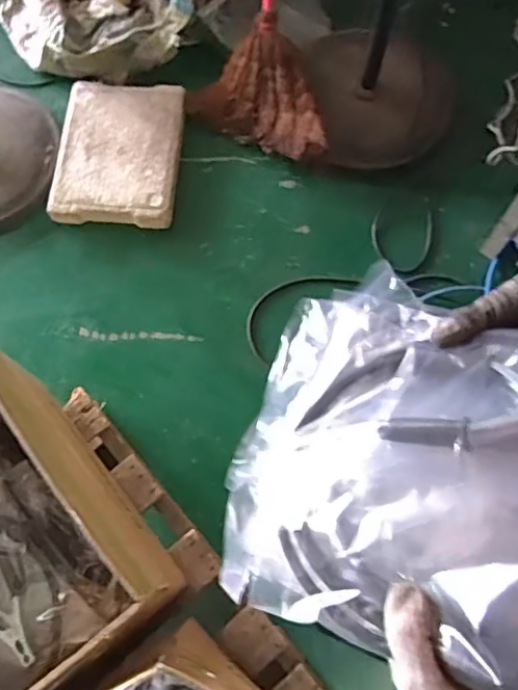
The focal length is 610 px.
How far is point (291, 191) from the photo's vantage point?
1.450 meters

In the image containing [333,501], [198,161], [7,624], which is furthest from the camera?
[198,161]

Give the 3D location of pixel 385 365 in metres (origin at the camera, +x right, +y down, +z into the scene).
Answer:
(0.097, 0.015, 0.474)

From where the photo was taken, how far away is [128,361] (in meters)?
1.308

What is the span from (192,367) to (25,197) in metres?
0.581

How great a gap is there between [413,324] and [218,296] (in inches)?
34.48

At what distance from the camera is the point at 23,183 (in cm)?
138.6

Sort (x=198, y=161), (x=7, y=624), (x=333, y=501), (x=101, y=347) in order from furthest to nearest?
(x=198, y=161), (x=101, y=347), (x=7, y=624), (x=333, y=501)

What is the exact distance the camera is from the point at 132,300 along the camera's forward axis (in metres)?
1.347

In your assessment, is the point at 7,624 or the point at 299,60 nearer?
the point at 7,624

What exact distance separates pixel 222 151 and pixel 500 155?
65.1 cm

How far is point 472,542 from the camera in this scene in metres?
0.408

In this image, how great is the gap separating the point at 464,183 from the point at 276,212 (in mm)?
456

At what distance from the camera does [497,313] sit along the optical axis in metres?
0.453

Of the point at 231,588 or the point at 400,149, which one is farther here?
the point at 400,149

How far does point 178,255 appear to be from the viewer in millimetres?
1386

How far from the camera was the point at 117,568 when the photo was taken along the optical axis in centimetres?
69.3

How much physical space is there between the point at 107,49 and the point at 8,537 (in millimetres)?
1203

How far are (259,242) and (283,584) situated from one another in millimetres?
1018

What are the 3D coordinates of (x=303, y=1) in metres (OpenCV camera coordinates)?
(0.115, -0.923, 1.616)

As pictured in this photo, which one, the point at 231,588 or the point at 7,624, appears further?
the point at 7,624

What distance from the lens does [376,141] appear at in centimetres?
142.7

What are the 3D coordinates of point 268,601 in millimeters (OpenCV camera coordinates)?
(6, 199, 474)
